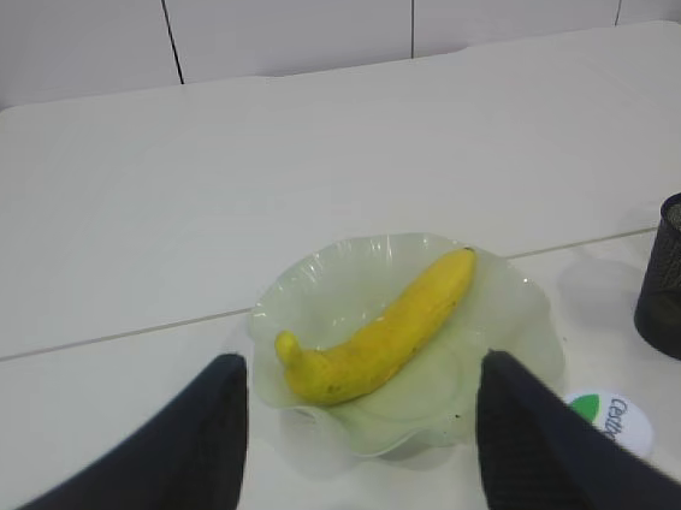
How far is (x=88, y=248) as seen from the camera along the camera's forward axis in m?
0.618

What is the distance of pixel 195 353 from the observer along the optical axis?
0.484 meters

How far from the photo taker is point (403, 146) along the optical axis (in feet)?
2.483

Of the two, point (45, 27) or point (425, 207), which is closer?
point (425, 207)

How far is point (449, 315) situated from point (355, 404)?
101 mm

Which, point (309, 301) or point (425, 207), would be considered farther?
point (425, 207)

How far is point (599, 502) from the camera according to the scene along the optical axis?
0.229ft

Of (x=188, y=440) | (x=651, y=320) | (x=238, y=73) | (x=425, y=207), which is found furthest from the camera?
(x=238, y=73)

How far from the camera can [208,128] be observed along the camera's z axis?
84.3 centimetres

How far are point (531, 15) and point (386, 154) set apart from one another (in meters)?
0.505

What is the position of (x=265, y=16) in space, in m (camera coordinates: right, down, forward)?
(-0.121, -0.384, 0.947)

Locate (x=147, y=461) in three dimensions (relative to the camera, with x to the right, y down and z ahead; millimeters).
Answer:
(-26, 27, 81)

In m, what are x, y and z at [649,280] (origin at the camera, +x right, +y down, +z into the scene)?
(0.233, 0.019, 0.446)

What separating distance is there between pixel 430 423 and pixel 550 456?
1.113 ft

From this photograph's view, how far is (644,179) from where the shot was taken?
0.649 meters

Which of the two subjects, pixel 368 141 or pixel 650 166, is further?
pixel 368 141

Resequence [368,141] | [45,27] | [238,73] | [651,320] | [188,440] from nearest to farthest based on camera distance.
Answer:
[188,440] → [651,320] → [368,141] → [45,27] → [238,73]

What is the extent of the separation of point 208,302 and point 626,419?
15.81 inches

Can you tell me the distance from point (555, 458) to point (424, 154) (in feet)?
2.221

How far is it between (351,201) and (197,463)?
577 mm

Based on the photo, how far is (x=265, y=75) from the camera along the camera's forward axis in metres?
1.005

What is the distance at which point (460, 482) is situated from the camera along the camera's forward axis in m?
0.373

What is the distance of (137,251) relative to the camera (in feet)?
1.989
